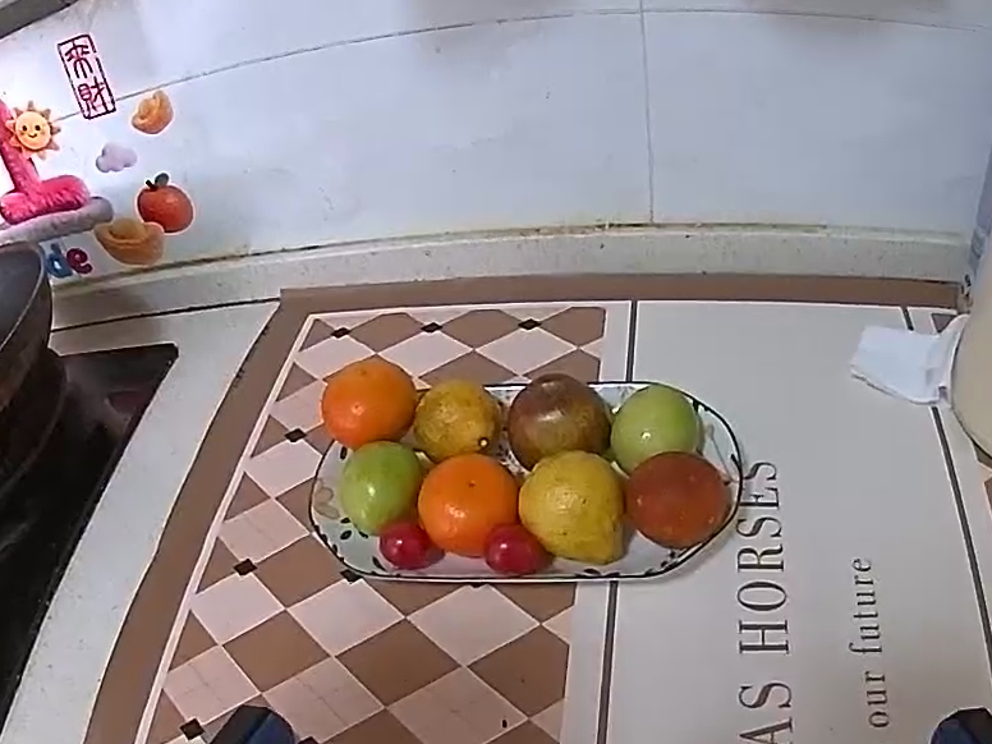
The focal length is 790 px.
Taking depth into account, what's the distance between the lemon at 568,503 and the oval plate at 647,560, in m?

0.064 metres

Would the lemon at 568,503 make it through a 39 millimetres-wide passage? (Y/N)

N

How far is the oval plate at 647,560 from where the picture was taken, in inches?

18.3 inches

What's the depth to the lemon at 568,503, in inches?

17.2 inches

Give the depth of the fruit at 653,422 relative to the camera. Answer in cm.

47.4 centimetres

